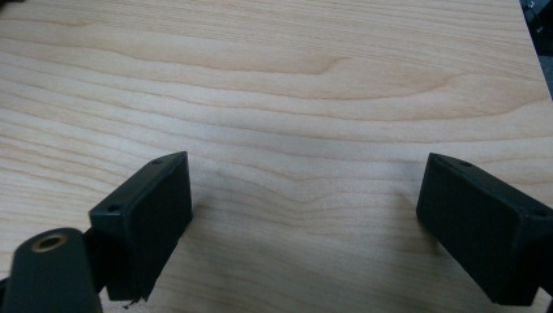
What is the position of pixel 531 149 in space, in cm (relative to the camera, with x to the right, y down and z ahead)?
(10.2, -0.3, 11.3)

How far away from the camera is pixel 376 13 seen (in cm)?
15.1

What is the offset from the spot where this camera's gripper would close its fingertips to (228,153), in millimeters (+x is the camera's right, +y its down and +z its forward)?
(-27, -8, 0)

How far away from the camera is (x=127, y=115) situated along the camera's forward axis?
0.399 ft

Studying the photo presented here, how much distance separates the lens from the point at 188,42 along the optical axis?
0.465 ft

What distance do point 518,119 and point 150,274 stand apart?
0.149 metres

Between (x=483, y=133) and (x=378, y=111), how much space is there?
0.043m

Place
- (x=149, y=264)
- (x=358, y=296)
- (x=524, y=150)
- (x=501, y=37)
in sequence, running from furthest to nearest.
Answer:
(x=501, y=37), (x=524, y=150), (x=358, y=296), (x=149, y=264)

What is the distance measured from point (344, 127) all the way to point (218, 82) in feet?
0.197

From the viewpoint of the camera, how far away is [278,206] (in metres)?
0.103

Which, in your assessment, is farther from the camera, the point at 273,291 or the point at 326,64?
the point at 326,64

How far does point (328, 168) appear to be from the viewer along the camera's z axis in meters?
0.109

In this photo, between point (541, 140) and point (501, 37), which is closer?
point (541, 140)

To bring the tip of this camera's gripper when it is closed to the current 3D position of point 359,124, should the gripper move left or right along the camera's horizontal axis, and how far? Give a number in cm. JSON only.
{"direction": "right", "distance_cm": 2.6}

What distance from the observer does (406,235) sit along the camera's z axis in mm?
97

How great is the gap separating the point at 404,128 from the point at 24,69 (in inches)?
6.96

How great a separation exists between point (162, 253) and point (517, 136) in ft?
0.457

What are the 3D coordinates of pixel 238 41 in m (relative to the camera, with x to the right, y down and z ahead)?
(-0.019, -0.058, 0.142)

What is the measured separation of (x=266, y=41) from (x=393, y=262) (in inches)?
4.46

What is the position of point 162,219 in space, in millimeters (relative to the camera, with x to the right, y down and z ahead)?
(-29, 16, 73)

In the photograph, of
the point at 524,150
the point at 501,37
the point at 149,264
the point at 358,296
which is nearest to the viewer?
the point at 149,264

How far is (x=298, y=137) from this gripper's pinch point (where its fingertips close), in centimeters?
1.5

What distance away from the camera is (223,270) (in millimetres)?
93

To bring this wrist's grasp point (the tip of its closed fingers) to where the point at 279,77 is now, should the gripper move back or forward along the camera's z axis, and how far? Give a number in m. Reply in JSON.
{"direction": "forward", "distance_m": 0.018}

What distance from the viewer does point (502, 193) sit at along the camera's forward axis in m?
0.064

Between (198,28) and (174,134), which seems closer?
(174,134)

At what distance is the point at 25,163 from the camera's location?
0.111 m
